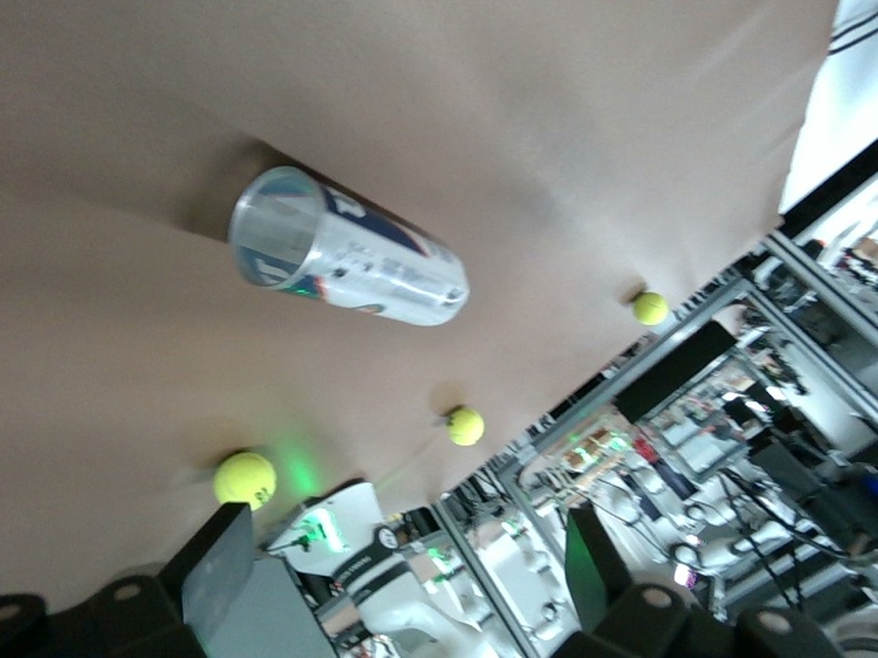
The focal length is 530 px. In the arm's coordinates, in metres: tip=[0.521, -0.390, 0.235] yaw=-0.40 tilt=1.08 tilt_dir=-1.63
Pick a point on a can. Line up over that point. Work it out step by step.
Can: at (318, 247)
Spot straight below the gripper: (151, 104)
Gap right in the image ≈ 0.043 m
Gap up in the image ≈ -0.078 m
Image right, in the arm's axes = (cos(yaw), sin(yaw)) = (cos(-0.40), sin(-0.40)) = (0.921, -0.389)
Image up, in the arm's axes = (-sin(yaw), cos(yaw)) = (0.389, 0.921)
Move = gap right × image right + gap up × image up = 0.043 × (0.921, -0.389) + (-0.078) × (0.389, 0.921) = (0.009, -0.089) m
New position = tip + move = (0.521, -0.390) + (0.009, -0.089) = (0.530, -0.479) m
Distance to move = √(0.009² + (-0.089)²) = 0.089 m
Lined up before moving (within 0.02 m)? 0.089 ≥ 0.02, so no
